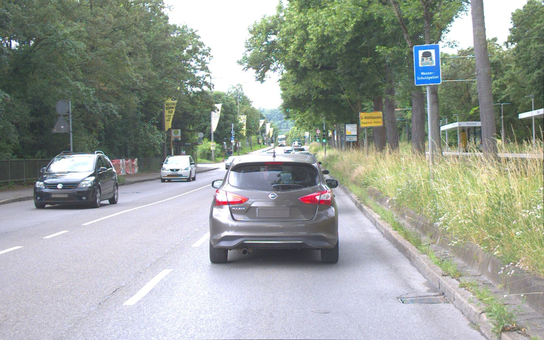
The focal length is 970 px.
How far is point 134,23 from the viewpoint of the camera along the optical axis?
59924 millimetres

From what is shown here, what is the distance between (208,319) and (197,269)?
3.99 m

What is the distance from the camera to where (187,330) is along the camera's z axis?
27.9 feet

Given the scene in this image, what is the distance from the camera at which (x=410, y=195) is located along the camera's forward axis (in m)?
19.7

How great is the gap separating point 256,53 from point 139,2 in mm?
20109

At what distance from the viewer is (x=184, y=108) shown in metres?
79.9

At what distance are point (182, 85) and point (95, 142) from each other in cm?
1833

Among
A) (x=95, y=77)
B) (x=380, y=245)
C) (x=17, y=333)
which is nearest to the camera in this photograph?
(x=17, y=333)

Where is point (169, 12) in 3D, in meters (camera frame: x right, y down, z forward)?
(-7.09, -10.84, 68.48)

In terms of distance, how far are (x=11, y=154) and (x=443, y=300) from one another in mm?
33903

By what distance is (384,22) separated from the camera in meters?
32.8

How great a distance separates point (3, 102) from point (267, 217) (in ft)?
76.3

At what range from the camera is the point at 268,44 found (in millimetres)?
50970

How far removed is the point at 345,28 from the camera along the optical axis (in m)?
32.7

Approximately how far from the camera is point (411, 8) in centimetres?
3203

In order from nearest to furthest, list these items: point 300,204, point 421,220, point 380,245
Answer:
point 300,204, point 380,245, point 421,220

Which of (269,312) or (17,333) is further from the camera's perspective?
(269,312)

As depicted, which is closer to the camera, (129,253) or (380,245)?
(129,253)

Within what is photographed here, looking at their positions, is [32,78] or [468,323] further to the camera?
[32,78]

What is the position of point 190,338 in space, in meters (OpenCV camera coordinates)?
(-0.67, 1.44, 8.18)

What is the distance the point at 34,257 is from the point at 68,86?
36.2m

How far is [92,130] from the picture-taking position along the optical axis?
49.2 m

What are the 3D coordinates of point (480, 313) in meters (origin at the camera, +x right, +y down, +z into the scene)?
(1.86, 1.29, 8.56)
